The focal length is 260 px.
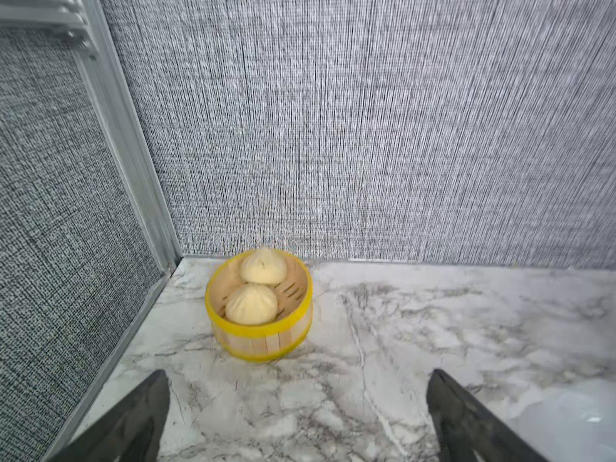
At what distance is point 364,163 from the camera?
47.0 cm

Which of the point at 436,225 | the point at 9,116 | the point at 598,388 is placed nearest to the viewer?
the point at 9,116

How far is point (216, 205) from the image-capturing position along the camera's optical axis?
1.688ft

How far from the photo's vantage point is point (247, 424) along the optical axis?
11.22 inches

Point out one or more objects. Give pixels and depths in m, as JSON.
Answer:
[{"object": "yellow steamer basket", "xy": [261, 343], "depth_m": 0.325}]

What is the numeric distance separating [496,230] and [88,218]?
71.0cm

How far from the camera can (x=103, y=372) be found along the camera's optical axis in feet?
1.068

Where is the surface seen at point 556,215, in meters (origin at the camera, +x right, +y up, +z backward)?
(0.447, 0.026, -0.494)

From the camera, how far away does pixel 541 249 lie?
1.711 feet

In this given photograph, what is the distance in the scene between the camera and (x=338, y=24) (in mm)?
368

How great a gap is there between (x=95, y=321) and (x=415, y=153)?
1.917 ft

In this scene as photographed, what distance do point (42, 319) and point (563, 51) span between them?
2.530ft

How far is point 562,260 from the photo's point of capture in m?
0.527

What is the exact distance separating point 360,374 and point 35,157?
0.494 m

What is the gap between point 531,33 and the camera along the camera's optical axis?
0.365 m

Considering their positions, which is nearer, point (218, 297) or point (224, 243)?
point (218, 297)

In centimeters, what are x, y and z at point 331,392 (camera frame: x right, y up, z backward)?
(2.8, -18.5, -31.6)

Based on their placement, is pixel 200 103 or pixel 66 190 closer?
pixel 66 190
